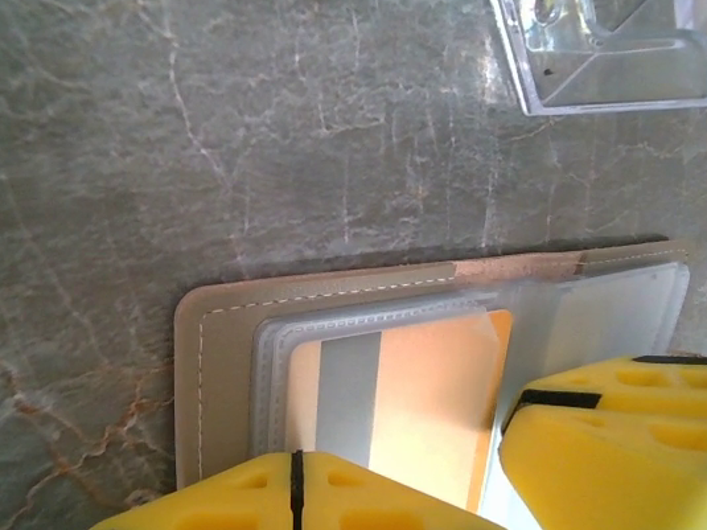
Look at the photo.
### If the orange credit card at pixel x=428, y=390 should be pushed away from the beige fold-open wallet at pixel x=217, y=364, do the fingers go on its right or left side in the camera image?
left

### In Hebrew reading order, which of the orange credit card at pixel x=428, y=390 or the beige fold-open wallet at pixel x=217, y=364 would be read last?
the beige fold-open wallet

